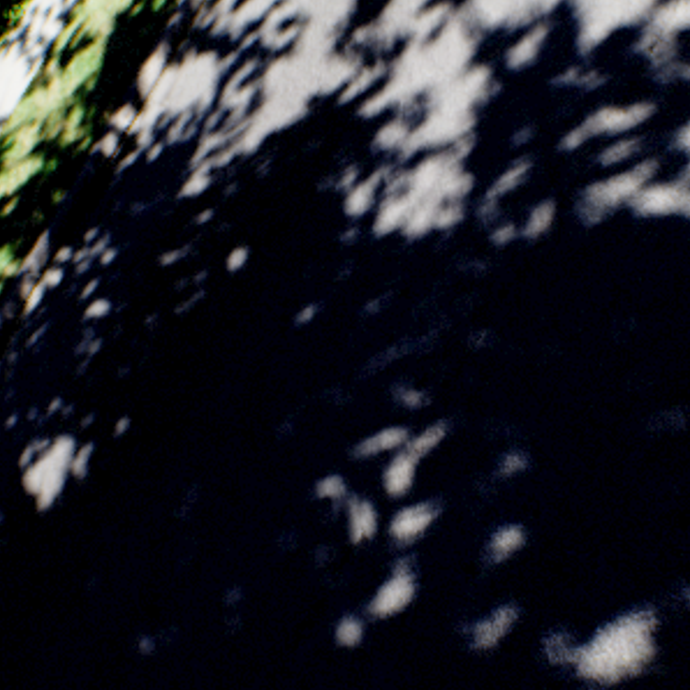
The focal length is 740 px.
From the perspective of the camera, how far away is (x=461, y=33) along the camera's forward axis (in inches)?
180

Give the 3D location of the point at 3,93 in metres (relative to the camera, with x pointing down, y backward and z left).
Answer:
(-2.70, -8.53, 3.60)

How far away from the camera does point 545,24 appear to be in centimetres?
416

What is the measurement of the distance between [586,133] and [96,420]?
156 inches

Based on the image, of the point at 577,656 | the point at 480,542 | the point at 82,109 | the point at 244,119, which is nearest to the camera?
the point at 577,656

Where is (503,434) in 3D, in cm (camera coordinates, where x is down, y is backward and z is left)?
(43, -351, -78)

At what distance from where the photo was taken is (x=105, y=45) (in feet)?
24.2

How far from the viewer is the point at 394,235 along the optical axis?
4377 millimetres

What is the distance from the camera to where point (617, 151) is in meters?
3.59

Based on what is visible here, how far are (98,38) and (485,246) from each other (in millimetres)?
5316

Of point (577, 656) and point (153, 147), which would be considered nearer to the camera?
point (577, 656)

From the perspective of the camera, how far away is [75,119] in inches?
285

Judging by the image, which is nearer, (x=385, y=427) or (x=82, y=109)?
(x=385, y=427)

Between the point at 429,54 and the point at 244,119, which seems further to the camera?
the point at 244,119

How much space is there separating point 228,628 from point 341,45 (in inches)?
153

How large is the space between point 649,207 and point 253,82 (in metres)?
3.52

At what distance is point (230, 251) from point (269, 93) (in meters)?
1.28

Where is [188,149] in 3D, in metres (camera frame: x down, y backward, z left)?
(-1.55, -6.10, 1.19)

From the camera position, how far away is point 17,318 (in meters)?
6.94

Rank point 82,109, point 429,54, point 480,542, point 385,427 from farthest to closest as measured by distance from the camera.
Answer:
point 82,109 > point 429,54 > point 385,427 > point 480,542

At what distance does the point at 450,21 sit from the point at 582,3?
0.92 m

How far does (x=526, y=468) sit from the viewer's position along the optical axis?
3.37 metres

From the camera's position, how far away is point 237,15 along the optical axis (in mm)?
6311
